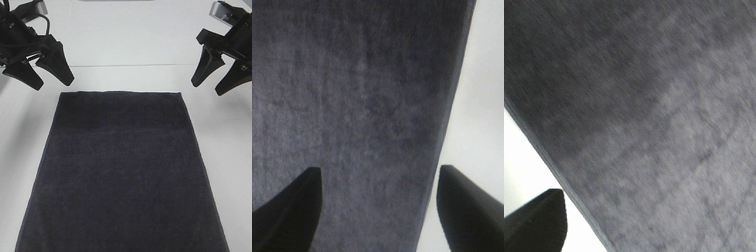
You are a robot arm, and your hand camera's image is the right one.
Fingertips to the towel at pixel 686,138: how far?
I'd put it at 0.157 m.
